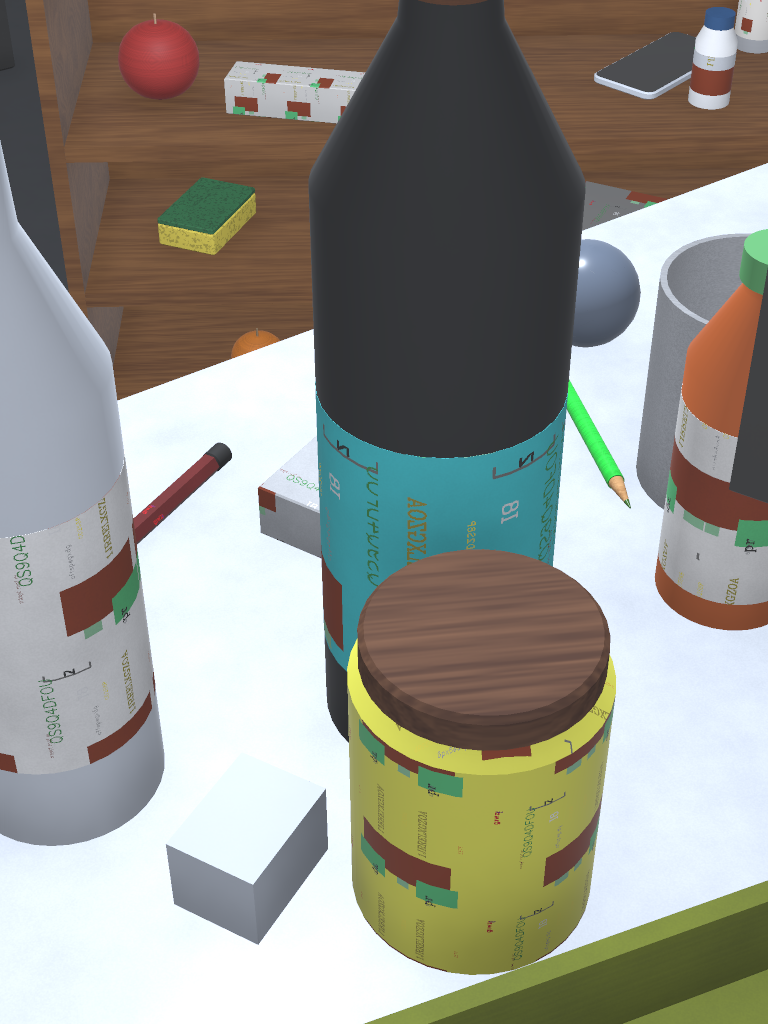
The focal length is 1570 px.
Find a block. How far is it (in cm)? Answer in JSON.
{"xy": [248, 847], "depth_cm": 54.2}
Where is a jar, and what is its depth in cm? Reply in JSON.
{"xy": [477, 758], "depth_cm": 47.1}
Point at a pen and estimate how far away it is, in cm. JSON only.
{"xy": [596, 445], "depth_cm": 76.4}
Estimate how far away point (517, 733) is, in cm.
46.5
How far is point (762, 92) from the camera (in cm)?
166.8
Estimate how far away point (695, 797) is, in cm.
60.3
